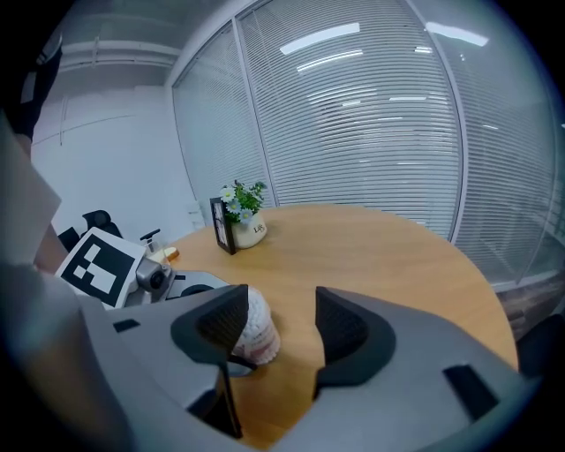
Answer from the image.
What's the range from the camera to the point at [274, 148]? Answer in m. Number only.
0.753
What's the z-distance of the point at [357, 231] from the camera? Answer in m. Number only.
0.333
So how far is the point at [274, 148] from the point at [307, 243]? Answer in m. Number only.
0.670
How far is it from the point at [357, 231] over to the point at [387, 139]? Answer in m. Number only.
0.520
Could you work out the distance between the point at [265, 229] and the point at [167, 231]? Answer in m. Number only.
1.587
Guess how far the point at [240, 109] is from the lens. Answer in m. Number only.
0.726
